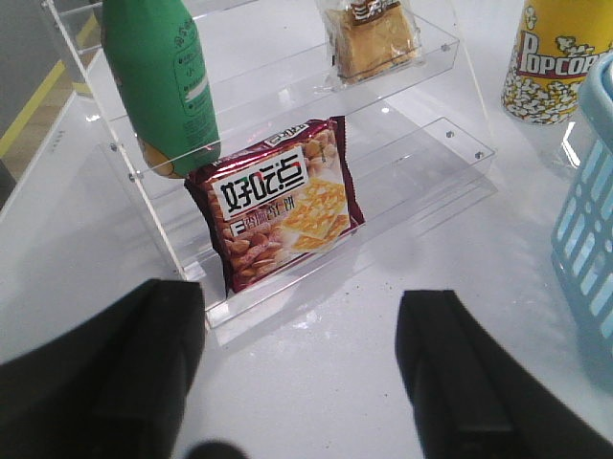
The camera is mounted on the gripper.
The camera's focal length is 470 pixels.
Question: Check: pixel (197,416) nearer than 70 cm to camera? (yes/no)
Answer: Yes

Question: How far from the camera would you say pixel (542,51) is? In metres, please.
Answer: 0.516 m

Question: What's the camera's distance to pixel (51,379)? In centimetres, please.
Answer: 7.2 cm

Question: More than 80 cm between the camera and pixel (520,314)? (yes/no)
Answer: No

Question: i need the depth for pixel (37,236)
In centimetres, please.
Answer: 48.4 cm

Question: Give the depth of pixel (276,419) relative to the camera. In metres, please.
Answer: 0.360 m

